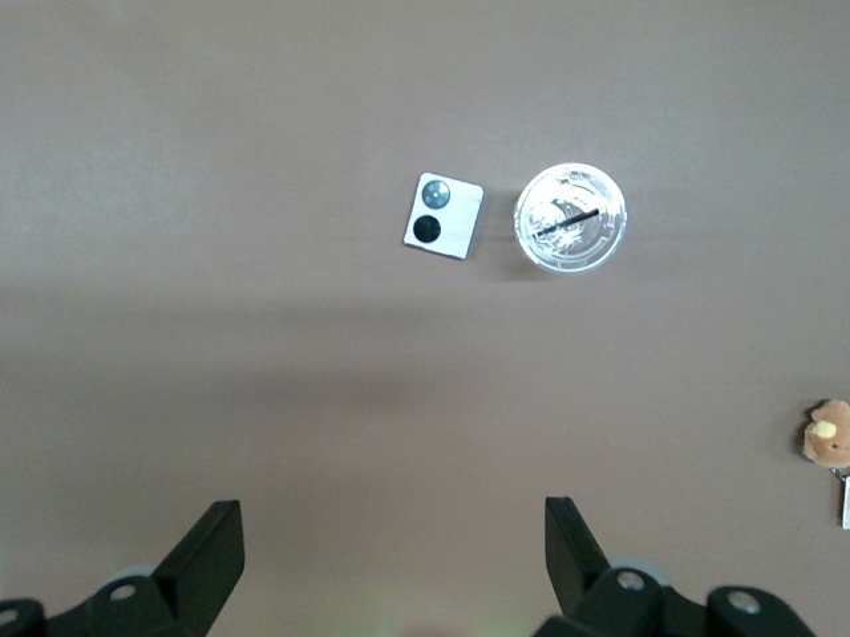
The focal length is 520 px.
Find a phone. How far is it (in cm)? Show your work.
Pixel: (444, 215)
Opposite edges: (434, 253), (453, 180)
Span in pixels = √((453 − 434)² + (253 − 180)²) = 75 px
Real span ≈ 8.6 cm
Distance = focal length × real span ÷ span in pixels = 520 × 8.6 ÷ 75 = 59.6 cm
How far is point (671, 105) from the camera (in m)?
0.565
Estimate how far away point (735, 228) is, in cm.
58.1
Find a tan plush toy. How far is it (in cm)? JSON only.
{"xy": [829, 431], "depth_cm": 58.2}
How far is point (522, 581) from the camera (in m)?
0.670
